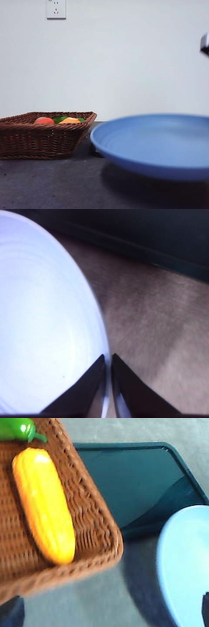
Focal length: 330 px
3D dist the brown woven wicker basket at (x=95, y=505) to the surface at (x=151, y=437) - 29.8 cm
3D dist the surface at (x=75, y=510) to the dark rectangular tray at (x=138, y=483) - 16.9 cm
3D dist the surface at (x=182, y=449) to the surface at (x=55, y=432) - 32.1 cm
3D dist the surface at (x=109, y=462) to the surface at (x=16, y=587) - 29.2 cm
